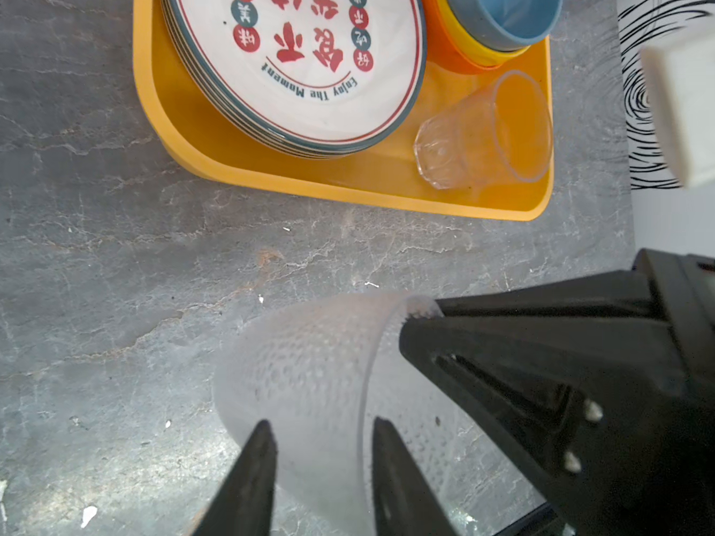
How do I get my jaws over to the plastic bin at (316, 188)? Need all three directions. Answer: 2mm left, then 15mm up, then 135mm forward
